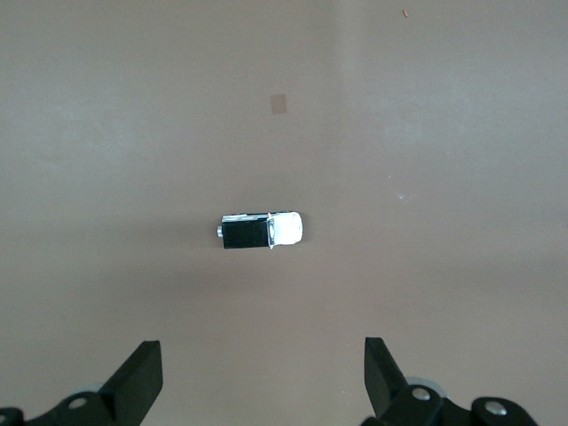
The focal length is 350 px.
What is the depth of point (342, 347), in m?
0.603
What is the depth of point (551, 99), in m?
0.523
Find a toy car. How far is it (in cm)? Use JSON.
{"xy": [279, 228], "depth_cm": 55.8}
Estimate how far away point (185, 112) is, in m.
0.550
